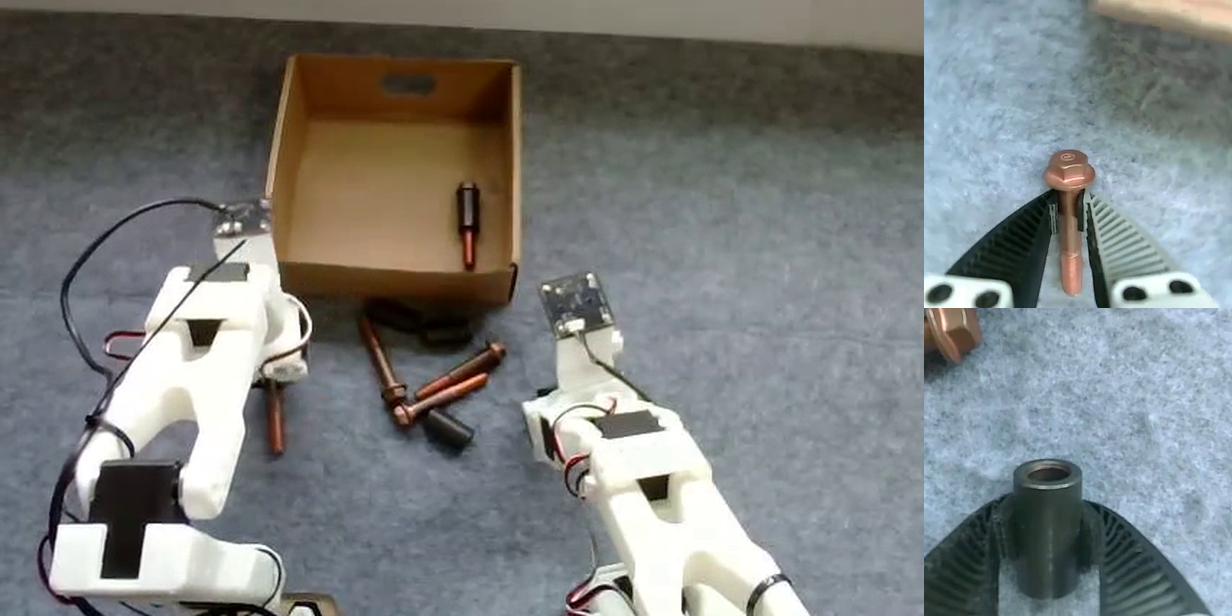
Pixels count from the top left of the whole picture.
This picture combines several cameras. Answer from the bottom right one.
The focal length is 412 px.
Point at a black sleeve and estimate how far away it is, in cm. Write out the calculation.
Pixel: (1046, 523)
Endpoints: (1036, 599), (1044, 460)
Apparent size = sqrt((1044 - 1036)**2 + (599 - 460)**2) = 139 px
Real size ~ 3.7 cm
Distance from the camera = focal length * real size / apparent size = 412 * 3.7 / 139 = 11.0 cm
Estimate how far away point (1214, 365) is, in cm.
13.4
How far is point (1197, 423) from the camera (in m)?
0.133
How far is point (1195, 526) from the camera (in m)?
0.133
